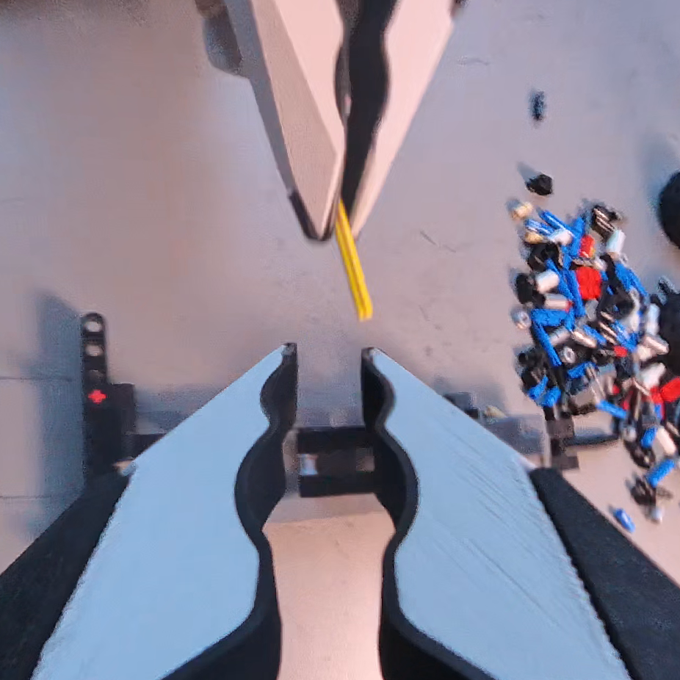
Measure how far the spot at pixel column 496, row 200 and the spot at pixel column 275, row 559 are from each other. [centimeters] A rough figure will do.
21 centimeters or so.
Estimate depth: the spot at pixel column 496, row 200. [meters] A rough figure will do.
The depth is 0.32 meters.
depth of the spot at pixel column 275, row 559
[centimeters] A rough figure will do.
The camera is 21 centimeters from the spot at pixel column 275, row 559.
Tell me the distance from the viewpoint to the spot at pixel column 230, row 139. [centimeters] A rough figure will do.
It's about 25 centimeters away.
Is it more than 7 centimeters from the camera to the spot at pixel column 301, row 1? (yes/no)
yes
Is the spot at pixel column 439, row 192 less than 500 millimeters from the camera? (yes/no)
yes
